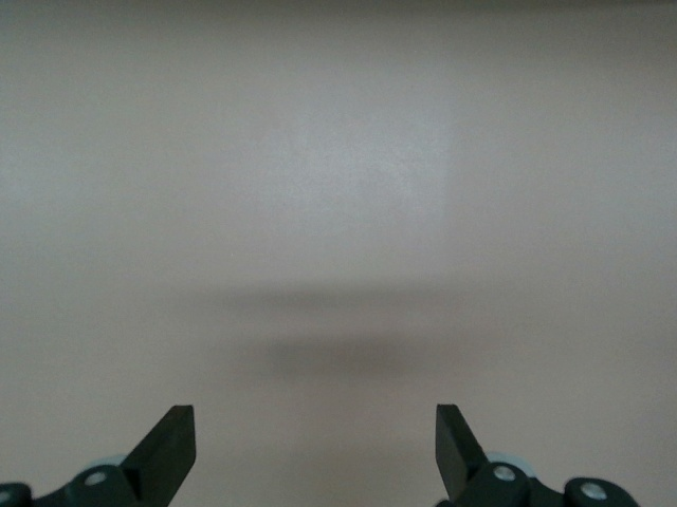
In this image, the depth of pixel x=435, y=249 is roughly 20.7 inches.
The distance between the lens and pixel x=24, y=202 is 20.8 inches.
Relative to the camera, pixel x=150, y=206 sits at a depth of 20.8 inches.
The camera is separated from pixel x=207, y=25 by 19.9 inches.
